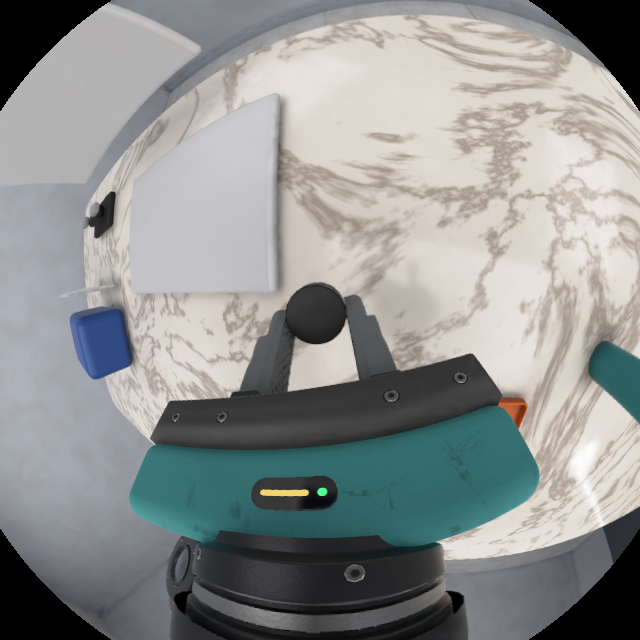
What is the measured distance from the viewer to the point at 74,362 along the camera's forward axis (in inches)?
45.47

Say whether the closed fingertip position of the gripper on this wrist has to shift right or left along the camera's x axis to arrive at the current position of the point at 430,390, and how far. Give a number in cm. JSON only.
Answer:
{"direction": "right", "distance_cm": 3.0}

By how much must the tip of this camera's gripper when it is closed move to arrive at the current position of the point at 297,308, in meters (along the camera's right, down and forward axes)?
(-0.012, -0.004, -0.019)

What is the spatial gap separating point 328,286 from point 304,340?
0.036 metres

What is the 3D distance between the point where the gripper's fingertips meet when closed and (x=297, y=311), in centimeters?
2.2

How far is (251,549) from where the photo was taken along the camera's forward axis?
0.081 feet

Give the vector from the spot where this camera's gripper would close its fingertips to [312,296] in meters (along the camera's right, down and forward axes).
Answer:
(-0.004, -0.010, -0.021)

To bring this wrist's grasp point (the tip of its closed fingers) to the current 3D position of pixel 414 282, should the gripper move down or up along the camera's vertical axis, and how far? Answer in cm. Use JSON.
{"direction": "up", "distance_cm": 3.9}

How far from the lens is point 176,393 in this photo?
0.495 metres

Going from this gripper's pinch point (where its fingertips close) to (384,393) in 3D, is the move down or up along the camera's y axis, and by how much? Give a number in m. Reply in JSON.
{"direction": "down", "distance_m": 0.023}

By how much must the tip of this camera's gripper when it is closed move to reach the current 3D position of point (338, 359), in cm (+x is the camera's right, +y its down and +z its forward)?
(2.5, 5.4, 14.3)

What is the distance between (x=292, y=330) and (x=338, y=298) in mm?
33

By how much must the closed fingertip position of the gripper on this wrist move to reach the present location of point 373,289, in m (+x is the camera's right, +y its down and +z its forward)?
(0.062, -0.032, 0.106)

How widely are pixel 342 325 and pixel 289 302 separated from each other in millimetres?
34

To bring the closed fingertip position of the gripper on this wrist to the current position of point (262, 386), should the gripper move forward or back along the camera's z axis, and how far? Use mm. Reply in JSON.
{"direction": "back", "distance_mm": 62}

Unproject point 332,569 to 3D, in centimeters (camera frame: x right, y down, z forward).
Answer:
(0.2, 3.8, 2.0)

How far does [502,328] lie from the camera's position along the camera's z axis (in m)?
0.207

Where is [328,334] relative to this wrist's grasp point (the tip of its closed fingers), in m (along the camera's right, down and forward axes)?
(0.006, 0.012, -0.017)

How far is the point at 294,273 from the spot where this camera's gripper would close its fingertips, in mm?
154

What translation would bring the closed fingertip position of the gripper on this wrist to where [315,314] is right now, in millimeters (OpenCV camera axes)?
(-2, 0, -19)
